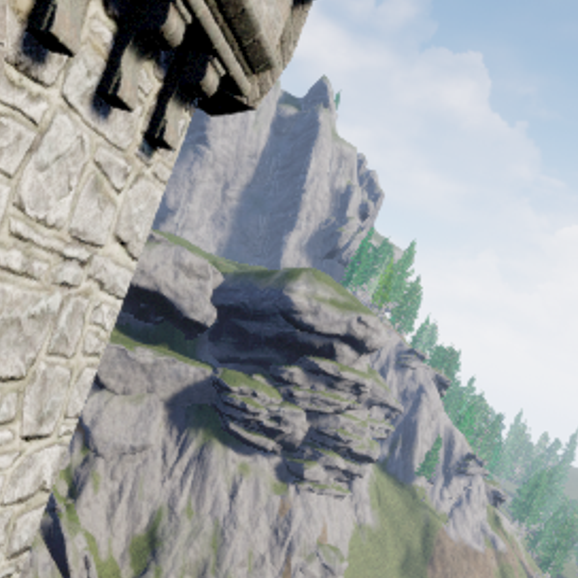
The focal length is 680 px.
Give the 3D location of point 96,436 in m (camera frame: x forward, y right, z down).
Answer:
(74.12, -21.95, 16.72)

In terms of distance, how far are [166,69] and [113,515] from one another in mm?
74619

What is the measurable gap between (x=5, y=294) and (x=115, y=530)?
74.9m

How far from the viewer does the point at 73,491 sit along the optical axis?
232 ft

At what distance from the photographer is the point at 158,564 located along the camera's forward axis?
72501mm

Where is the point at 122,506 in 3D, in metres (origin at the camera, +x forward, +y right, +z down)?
(73.85, -18.91, 24.38)

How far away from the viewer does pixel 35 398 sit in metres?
5.57

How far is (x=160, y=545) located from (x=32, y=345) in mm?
75072

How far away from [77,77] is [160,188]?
6.67ft

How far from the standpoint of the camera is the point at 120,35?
495 cm

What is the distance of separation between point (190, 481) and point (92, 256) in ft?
254

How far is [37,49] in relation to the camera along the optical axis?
4.11 m

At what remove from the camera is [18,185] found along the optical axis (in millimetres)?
4376

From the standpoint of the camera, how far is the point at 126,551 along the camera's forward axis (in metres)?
72.3

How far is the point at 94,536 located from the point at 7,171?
242ft

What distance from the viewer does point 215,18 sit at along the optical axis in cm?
566

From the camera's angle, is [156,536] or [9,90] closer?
[9,90]

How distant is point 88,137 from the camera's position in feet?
16.5

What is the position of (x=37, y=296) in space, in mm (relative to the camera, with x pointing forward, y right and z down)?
(5070, -1989, 58)
